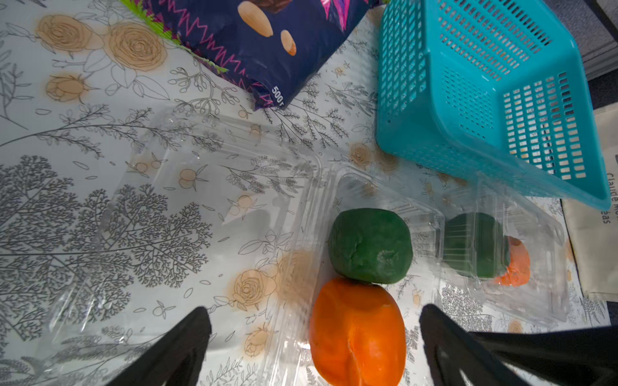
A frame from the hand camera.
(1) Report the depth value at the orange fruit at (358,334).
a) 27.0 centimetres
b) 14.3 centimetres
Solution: b)
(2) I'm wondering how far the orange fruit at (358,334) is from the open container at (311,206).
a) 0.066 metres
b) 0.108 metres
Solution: b)
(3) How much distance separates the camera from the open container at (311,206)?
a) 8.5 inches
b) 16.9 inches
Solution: a)
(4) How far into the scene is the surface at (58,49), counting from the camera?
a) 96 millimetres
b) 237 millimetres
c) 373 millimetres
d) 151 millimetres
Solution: d)
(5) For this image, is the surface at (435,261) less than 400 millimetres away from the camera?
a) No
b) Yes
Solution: b)
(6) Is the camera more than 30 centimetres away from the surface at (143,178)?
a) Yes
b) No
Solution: b)
